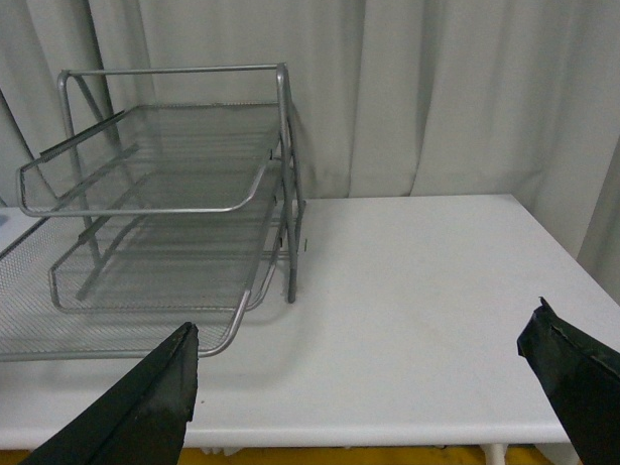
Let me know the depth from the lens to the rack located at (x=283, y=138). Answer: Somewhere near 493 millimetres.
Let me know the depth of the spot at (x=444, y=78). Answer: Somewhere near 626 millimetres.
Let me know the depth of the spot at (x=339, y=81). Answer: Somewhere near 646 millimetres.
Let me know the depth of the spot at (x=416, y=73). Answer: Somewhere near 635 millimetres.
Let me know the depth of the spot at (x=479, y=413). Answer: Somewhere near 373 millimetres.
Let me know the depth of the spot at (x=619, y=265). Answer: Somewhere near 652 millimetres.
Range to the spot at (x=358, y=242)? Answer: 637 millimetres.
